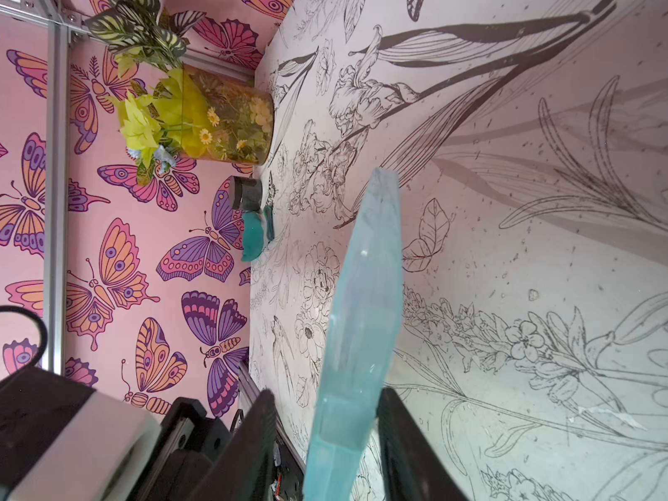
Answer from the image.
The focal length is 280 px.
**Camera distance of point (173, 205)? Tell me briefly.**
About 68.9 centimetres.

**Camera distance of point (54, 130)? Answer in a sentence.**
Point (54, 130) sits about 54.8 centimetres away.

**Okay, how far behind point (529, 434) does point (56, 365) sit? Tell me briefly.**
About 39.5 centimetres further away.

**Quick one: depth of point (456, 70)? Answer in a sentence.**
It's 21.3 centimetres away.

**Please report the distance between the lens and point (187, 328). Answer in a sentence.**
The camera is 71.7 centimetres from point (187, 328).

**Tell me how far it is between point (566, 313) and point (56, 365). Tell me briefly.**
~83.4 centimetres

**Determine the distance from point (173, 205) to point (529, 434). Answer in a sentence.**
My estimate is 76.1 centimetres.

